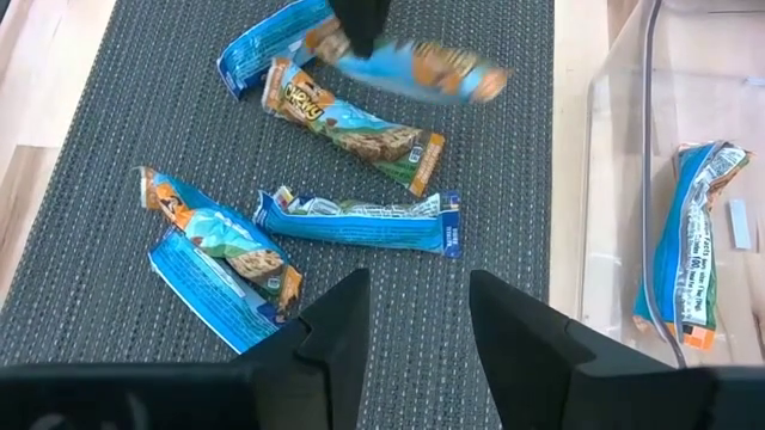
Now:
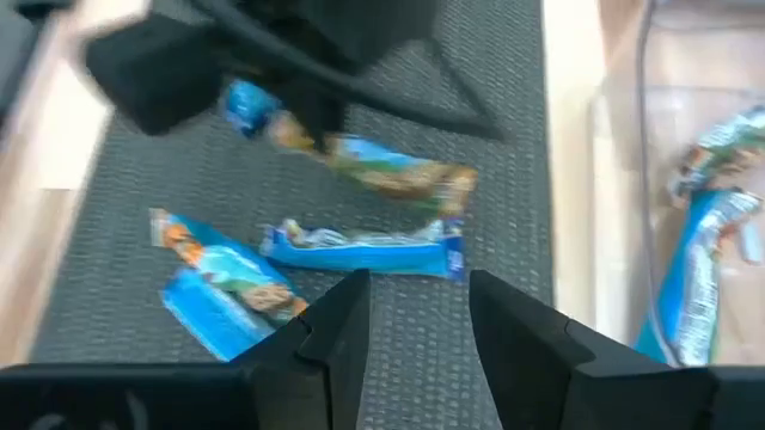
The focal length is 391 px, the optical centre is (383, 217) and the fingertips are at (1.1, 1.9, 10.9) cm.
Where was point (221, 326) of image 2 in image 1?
[209, 293]
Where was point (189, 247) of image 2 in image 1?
[175, 209]
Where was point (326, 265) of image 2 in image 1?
[318, 234]
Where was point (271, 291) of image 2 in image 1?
[261, 258]
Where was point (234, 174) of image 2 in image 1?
[223, 137]
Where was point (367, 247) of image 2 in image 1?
[361, 218]
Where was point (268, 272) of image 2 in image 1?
[258, 239]
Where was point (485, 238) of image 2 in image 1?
[482, 216]
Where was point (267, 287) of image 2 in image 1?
[257, 254]
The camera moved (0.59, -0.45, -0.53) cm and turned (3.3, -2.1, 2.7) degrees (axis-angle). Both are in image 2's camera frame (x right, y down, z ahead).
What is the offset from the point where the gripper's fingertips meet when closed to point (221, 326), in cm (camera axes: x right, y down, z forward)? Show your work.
Same point in image 1: (209, 293)
Lens distortion: small
Without the rotation = (209, 293) rotated by (-3.3, 2.1, -2.7) degrees = (228, 323)
Parallax in x = 228 - 221 = 7 px, too small to triangulate
Estimated depth ≈ 24.2 cm
Right of the camera = (x - centre x) × depth / focal length = (221 - 383) × 24.2 / 391 = -10.0 cm
Down from the camera = (y - centre y) × depth / focal length = (326 - 217) × 24.2 / 391 = 6.7 cm
From the fingertips = (right, down, depth) - fingertips = (-10.0, 6.7, 24.2) - (1.1, 1.9, 10.9) = (-11.1, 4.8, 13.3) cm
Between the fingers? no
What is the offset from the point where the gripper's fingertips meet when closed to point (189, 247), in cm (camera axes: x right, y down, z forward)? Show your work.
Same point in image 1: (175, 209)
Lens distortion: small
Without the rotation = (175, 209) rotated by (-3.3, 2.1, -2.7) degrees = (193, 241)
Parallax in y = 241 - 247 = -6 px, too small to triangulate
Estimated depth ≈ 25.2 cm
Right of the camera = (x - centre x) × depth / focal length = (189 - 383) × 25.2 / 391 = -12.5 cm
Down from the camera = (y - centre y) × depth / focal length = (247 - 217) × 25.2 / 391 = 1.9 cm
From the fingertips = (right, down, depth) - fingertips = (-12.5, 1.9, 25.2) - (1.1, 1.9, 10.9) = (-13.6, 0.0, 14.3) cm
Between the fingers? no
